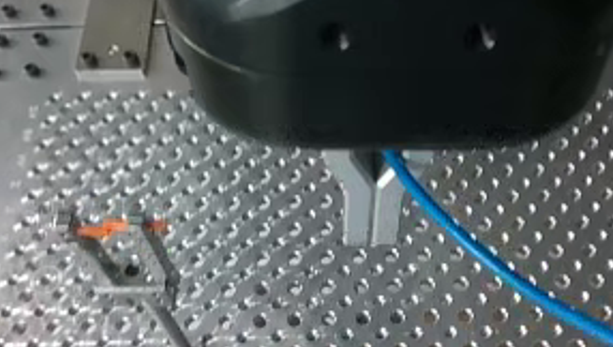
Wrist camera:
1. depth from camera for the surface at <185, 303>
Roughly 388 mm.
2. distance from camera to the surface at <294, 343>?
Roughly 372 mm.
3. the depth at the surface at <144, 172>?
Roughly 437 mm.
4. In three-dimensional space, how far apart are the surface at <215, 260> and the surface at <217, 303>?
Roughly 28 mm.
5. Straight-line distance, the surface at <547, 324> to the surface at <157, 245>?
Roughly 241 mm.
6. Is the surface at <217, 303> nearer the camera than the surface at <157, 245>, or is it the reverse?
The surface at <157, 245>.
